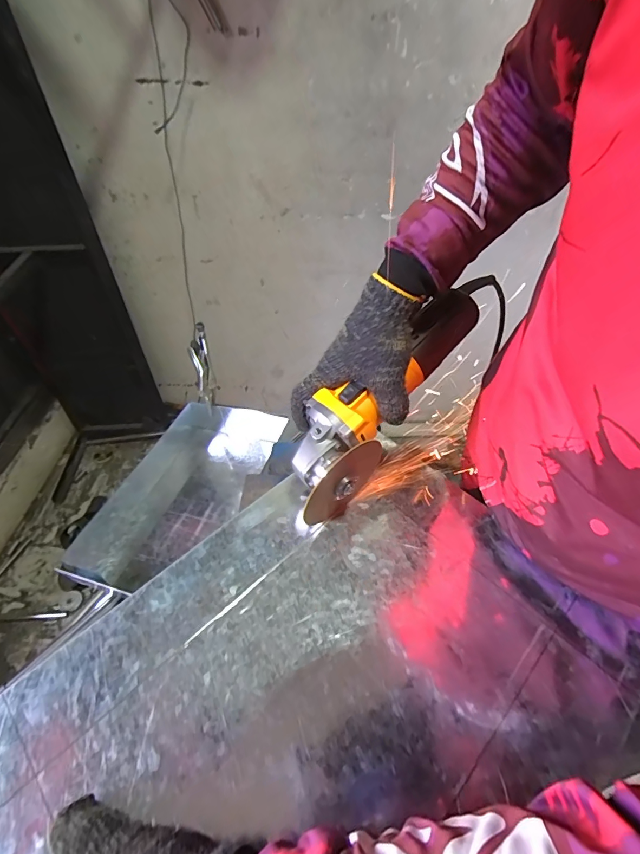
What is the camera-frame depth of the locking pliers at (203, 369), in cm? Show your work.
Edge pixels: (195, 323), (209, 405)
True span across the line of sight ≈ 14.8 cm
Span in the image = sqrt((209 - 195)^2 + (405 - 323)^2) = 83 px
Focal length ≈ 410 px
Depth = focal length * true span / span in the image = 410 * 14.8 / 83 = 73.1 cm
